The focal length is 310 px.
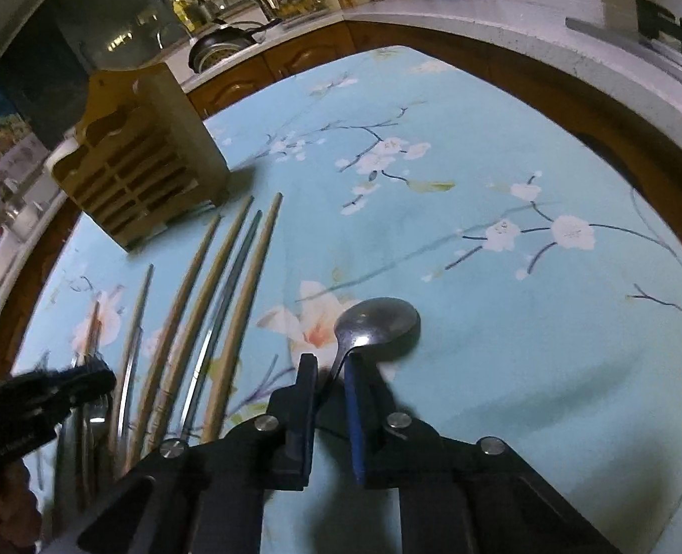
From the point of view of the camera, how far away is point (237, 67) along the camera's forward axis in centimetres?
98.0

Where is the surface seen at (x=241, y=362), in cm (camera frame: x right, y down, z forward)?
(-5.1, 4.4, 14.9)

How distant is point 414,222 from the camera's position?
0.165 meters

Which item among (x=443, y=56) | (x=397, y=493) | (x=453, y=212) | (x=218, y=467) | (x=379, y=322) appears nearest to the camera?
(x=218, y=467)

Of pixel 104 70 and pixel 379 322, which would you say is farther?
pixel 104 70

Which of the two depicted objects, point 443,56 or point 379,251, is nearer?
point 379,251

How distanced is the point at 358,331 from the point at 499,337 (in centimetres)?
6.0

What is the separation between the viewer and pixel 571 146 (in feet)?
0.531

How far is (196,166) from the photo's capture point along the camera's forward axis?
0.236 meters

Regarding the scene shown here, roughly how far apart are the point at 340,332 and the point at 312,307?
0.027m

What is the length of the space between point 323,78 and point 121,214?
1.121ft

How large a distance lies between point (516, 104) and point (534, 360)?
231 mm

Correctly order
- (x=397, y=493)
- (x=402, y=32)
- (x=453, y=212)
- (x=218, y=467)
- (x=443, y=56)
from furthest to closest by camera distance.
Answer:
1. (x=402, y=32)
2. (x=443, y=56)
3. (x=453, y=212)
4. (x=397, y=493)
5. (x=218, y=467)

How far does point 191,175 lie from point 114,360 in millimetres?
169

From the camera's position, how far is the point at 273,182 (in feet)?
0.802

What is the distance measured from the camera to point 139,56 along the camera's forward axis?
123.2cm

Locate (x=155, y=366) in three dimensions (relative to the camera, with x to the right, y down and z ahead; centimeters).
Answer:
(-11.9, 5.7, 16.7)

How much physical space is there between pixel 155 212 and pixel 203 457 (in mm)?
267

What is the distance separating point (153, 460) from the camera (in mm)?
57

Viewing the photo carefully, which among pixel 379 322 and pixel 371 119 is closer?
pixel 379 322

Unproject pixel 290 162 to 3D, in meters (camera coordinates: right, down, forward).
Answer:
(-0.044, -0.101, 0.257)

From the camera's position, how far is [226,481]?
56mm

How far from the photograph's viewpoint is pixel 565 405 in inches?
3.37
